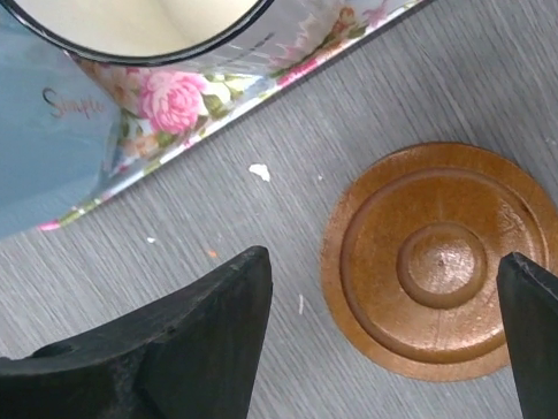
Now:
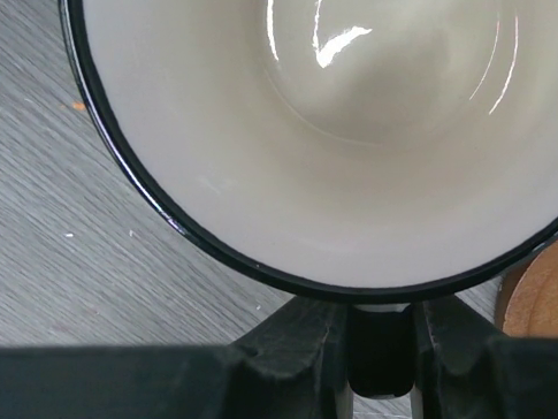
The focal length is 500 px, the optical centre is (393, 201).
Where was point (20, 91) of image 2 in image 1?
[175, 231]
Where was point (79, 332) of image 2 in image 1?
hidden
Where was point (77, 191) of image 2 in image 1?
hidden
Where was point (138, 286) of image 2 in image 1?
hidden
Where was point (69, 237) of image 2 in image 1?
hidden
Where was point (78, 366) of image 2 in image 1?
on the gripper
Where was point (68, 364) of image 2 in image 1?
on the gripper
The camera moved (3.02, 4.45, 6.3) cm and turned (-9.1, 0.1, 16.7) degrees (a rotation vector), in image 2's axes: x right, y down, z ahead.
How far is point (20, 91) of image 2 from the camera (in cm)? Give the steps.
In image 1: (175, 231)
Lens distortion: too large to triangulate
Depth ≈ 17.1 cm
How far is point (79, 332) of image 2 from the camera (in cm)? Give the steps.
In image 1: hidden, so can't triangulate
Depth ≈ 20.3 cm
